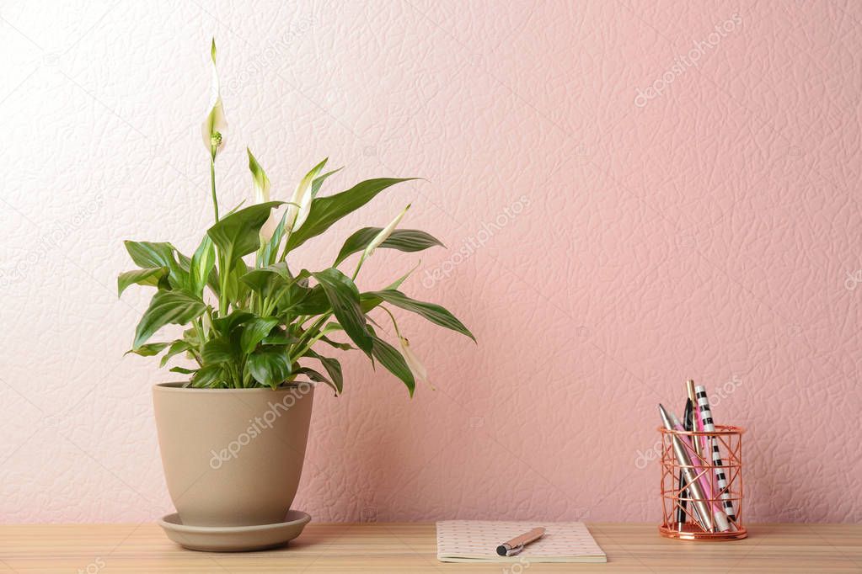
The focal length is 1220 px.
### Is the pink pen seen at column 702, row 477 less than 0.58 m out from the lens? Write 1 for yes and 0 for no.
0

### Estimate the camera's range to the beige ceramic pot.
1.082 m

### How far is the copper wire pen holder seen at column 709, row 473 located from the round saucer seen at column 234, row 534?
0.453 m

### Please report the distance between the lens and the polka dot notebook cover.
1.180 m

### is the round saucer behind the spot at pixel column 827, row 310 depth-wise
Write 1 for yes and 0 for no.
0

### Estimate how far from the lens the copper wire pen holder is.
1.172 m

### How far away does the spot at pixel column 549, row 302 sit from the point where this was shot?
1.275 m

